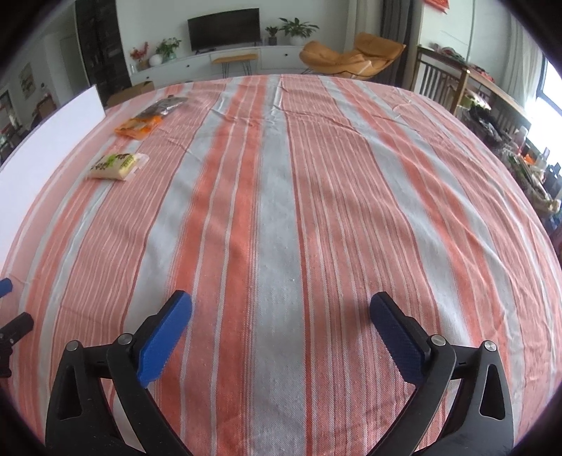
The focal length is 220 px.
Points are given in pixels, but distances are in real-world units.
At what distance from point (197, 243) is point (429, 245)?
0.503ft

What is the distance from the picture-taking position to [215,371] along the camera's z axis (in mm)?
85

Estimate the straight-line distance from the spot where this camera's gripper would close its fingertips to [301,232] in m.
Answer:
0.039

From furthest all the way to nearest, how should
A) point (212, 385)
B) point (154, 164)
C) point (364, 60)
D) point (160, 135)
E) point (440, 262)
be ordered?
1. point (364, 60)
2. point (160, 135)
3. point (154, 164)
4. point (440, 262)
5. point (212, 385)

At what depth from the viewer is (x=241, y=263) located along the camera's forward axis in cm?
12.0

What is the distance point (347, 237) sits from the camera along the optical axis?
130 millimetres

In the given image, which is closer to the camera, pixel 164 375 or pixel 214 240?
pixel 164 375

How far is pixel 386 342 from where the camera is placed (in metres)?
0.080

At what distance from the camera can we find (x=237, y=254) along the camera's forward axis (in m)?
0.124

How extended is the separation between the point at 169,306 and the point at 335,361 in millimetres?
81

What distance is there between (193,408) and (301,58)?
191.1 centimetres

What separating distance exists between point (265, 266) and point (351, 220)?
0.065m

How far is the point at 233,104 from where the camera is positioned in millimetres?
267

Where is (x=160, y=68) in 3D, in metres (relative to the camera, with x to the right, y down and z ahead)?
(-1.382, -1.941, 1.721)

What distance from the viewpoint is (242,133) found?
8.18 inches

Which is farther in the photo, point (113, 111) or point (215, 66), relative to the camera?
point (215, 66)

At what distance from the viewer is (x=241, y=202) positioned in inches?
5.81

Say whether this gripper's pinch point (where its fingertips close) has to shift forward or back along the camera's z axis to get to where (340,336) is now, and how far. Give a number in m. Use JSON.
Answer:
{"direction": "back", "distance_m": 0.034}

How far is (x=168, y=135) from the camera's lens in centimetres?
22.1

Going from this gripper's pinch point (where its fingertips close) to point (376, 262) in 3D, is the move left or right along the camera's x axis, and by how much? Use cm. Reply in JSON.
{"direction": "right", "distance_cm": 5.7}

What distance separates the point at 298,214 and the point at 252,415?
120 mm

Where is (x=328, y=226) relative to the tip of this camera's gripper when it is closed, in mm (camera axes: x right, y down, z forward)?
(31, -40, 6)

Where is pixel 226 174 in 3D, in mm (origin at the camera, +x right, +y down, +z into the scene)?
(-41, -46, 167)

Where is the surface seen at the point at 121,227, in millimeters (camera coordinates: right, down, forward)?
(-121, -4, 136)

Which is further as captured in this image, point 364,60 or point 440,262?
point 364,60

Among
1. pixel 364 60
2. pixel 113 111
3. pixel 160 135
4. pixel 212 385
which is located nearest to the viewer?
pixel 212 385

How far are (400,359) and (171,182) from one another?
19.5 centimetres
